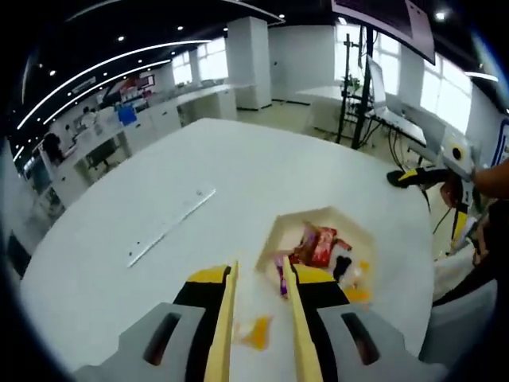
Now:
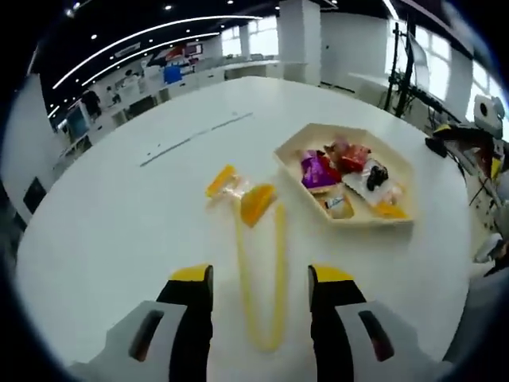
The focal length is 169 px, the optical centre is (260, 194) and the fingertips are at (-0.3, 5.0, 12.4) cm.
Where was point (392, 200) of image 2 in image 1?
[355, 283]
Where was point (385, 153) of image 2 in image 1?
[349, 229]
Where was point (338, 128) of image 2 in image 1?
[305, 214]
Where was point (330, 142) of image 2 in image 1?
[299, 237]
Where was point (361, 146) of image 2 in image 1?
[327, 230]
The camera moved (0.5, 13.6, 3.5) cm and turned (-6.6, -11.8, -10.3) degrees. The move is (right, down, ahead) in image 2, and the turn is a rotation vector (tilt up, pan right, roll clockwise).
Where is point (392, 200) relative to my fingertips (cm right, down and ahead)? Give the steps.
Match in image 1: (355, 283)
Lens distortion: too large to triangulate
Estimated depth: about 15.4 cm
Right of the camera: about 15.6 cm
Down from the camera: about 0.7 cm
From the fingertips = (right, down, depth) - fingertips = (15.6, 0.7, 15.4) - (-0.3, 5.0, 12.4) = (15.9, -4.3, 3.0) cm
If I closed now, would that point be between the fingertips? no
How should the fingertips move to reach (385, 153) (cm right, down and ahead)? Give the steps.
Match in image 1: (349, 229)
Lens distortion: too large to triangulate
Estimated depth: about 22.0 cm
Right of the camera: about 21.0 cm
Down from the camera: about -6.8 cm
From the fingertips = (right, down, depth) - fingertips = (21.0, -6.8, 22.0) - (-0.3, 5.0, 12.4) = (21.3, -11.8, 9.6) cm
If I closed now, would that point be between the fingertips? no
